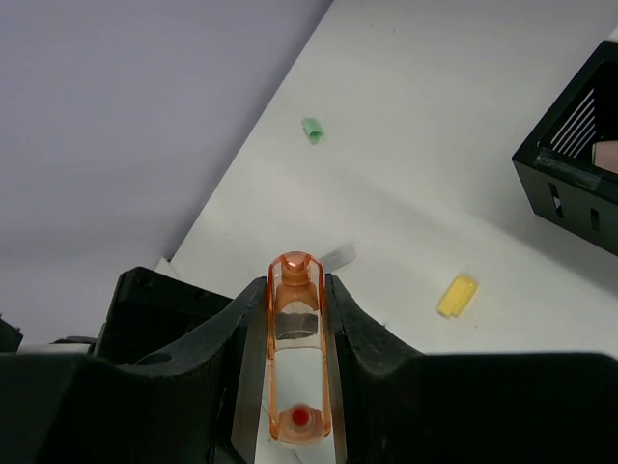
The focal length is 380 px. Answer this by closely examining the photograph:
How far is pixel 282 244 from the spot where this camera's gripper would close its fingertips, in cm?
44.0

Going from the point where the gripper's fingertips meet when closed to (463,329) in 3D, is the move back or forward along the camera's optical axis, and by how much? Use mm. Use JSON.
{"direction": "forward", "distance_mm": 246}

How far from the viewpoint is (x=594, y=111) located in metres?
0.31

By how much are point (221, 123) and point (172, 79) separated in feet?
0.39

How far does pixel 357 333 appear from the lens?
0.09 metres

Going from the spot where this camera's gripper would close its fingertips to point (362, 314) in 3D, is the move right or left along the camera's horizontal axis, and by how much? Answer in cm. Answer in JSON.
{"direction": "right", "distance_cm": 1.9}

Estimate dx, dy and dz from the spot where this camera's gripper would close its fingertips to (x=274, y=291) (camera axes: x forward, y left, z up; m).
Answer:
(-0.001, 0.009, -0.003)

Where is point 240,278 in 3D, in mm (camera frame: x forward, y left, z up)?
(618, 113, -71)

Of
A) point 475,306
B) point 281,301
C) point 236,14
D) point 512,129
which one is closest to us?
point 281,301

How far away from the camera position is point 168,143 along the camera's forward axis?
0.67 metres

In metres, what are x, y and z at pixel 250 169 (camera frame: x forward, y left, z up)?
(0.690, 0.109, 0.118)

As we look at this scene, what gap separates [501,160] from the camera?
0.42m

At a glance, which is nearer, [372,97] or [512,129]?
[512,129]

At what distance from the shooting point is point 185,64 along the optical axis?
2.049 feet

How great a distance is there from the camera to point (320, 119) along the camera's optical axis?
2.038 ft

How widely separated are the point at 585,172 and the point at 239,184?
21.42 inches

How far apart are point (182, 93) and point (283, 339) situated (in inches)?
23.89

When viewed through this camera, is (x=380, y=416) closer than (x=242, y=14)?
Yes

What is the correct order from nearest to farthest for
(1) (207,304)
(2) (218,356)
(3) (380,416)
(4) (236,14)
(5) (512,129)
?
1. (3) (380,416)
2. (2) (218,356)
3. (1) (207,304)
4. (5) (512,129)
5. (4) (236,14)

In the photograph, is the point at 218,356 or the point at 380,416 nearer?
the point at 380,416

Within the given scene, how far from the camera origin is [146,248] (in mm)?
752

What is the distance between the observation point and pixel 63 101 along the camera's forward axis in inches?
21.73

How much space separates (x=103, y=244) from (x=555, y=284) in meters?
0.70

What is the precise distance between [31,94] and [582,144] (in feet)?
2.20

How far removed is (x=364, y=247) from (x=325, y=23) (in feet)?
1.48

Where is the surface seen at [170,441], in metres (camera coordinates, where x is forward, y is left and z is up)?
(0.053, 0.020, -0.029)

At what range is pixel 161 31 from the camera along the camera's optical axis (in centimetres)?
58.0
